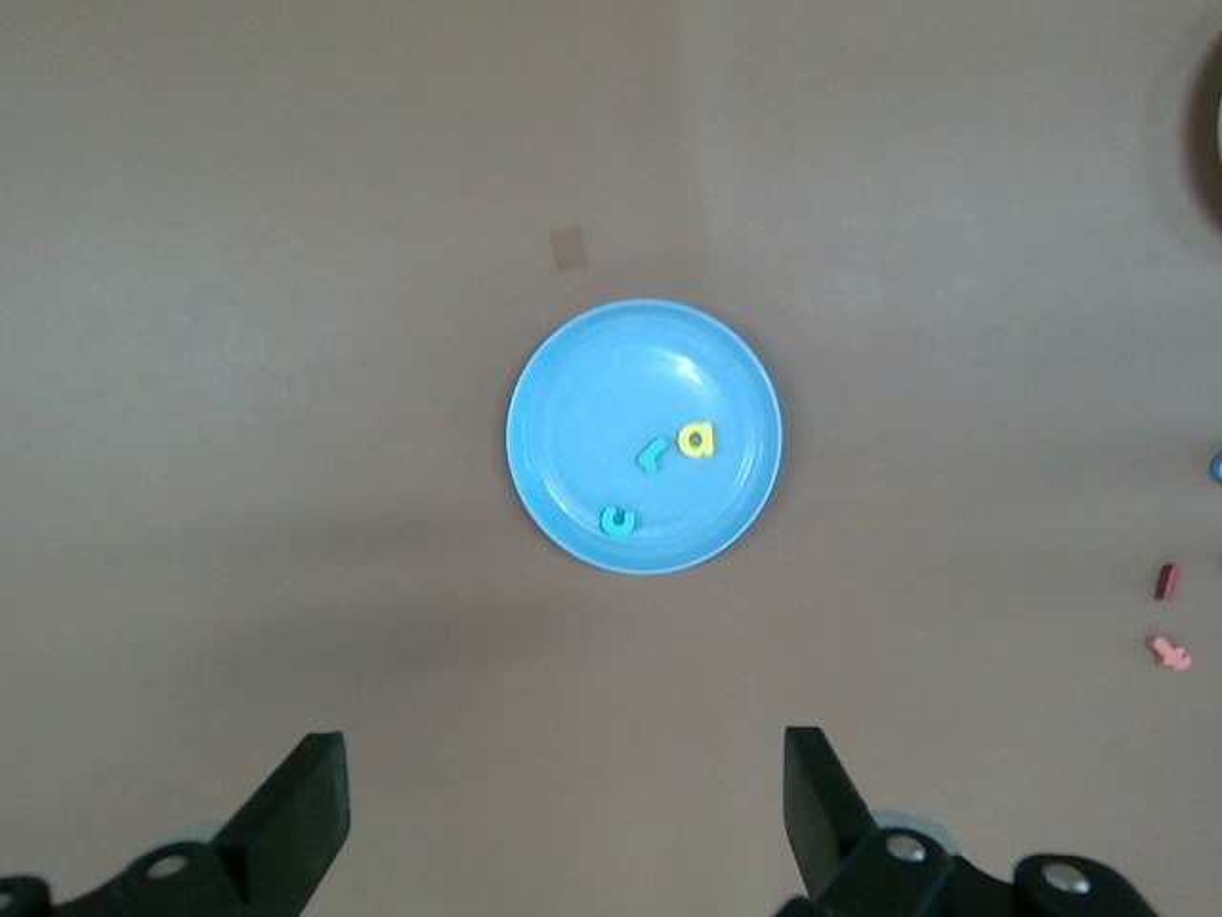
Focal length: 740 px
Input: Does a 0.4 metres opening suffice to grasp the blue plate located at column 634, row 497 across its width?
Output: yes
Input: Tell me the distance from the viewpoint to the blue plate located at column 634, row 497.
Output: ~0.555 metres
